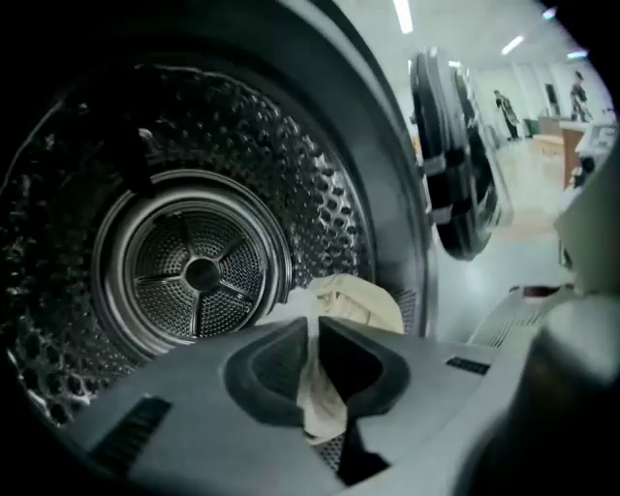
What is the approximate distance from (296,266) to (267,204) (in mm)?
236

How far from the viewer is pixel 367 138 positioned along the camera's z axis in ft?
0.427

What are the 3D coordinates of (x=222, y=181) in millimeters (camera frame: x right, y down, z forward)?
(-259, -193, 374)

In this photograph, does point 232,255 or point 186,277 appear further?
point 232,255

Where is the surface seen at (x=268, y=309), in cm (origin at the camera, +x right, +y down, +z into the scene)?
(-13.8, 21.2, 45.9)

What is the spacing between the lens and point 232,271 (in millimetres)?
416

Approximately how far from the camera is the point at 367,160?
0.153 meters

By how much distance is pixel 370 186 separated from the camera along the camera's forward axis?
0.585ft

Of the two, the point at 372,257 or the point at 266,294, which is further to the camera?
the point at 266,294

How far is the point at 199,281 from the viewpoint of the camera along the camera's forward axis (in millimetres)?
341

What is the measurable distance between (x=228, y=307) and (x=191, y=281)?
0.134 meters

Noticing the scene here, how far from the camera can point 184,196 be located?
311mm

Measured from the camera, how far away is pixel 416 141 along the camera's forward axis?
13.5cm

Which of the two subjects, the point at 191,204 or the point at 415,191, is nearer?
the point at 415,191

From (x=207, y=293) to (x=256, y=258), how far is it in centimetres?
18.7

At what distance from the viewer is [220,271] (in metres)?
0.388

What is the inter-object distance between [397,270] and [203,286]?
46.0cm

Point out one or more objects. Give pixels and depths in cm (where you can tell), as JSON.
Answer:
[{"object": "perforated drum", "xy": [194, 272], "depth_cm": 33.4}, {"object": "cream cloth", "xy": [355, 301]}]
